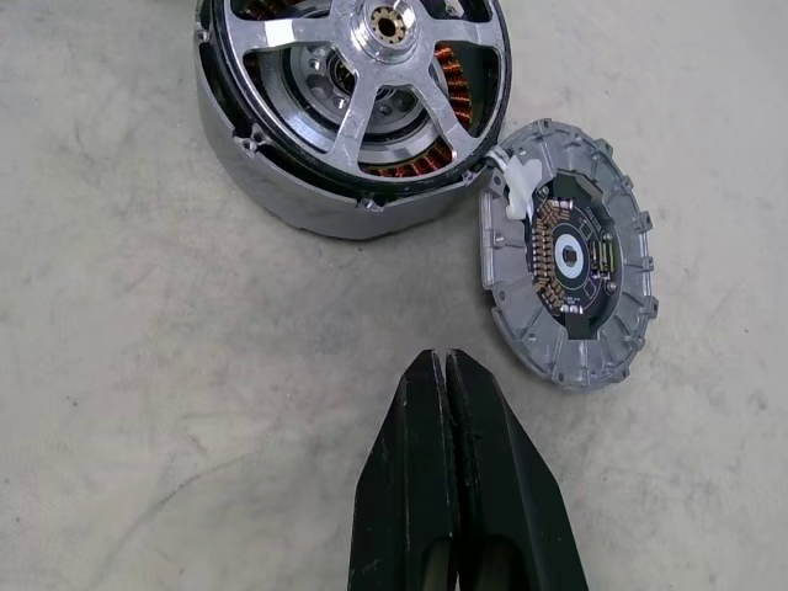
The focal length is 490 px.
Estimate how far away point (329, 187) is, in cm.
12.2
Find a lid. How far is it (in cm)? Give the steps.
Pixel: (568, 265)
Endpoints: (555, 122), (579, 387)
Size in the image = sqrt((579 - 555)^2 + (387 - 122)^2) = 266 px
True size ≈ 8.4 cm
Distance from the camera = focal length * true size / size in the image = 490 * 8.4 / 266 = 15.5 cm
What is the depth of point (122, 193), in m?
0.123
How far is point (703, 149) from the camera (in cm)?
22.3
